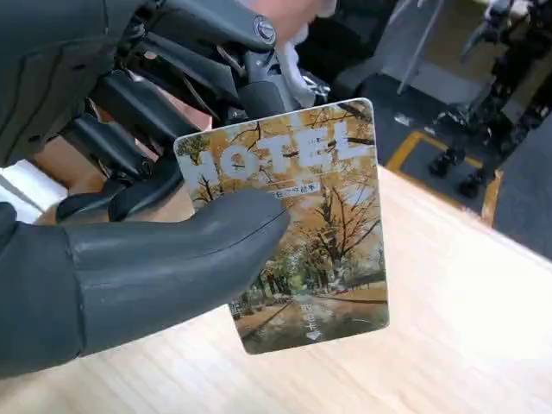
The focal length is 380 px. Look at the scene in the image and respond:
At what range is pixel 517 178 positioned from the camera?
2365mm

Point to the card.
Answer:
(296,222)

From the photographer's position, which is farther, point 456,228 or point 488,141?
point 488,141

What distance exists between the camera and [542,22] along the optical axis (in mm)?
1605

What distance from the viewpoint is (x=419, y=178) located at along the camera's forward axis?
2.115 metres

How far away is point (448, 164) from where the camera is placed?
2135 millimetres

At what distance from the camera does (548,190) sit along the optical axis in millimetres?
2354

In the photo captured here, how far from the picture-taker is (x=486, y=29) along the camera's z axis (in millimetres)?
1801

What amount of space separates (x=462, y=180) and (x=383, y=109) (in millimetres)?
820

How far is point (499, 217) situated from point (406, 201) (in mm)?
1836

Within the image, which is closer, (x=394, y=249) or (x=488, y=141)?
(x=394, y=249)

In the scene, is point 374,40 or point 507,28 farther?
point 507,28

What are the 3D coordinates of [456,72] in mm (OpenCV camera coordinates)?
(1280, -955, 2748)

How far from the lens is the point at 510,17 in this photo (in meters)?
1.722

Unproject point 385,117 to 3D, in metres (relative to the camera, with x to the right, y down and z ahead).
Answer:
(0.737, -0.603, 2.586)

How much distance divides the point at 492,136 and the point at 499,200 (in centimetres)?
39.3

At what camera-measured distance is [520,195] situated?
2229 millimetres

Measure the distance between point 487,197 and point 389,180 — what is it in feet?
6.364
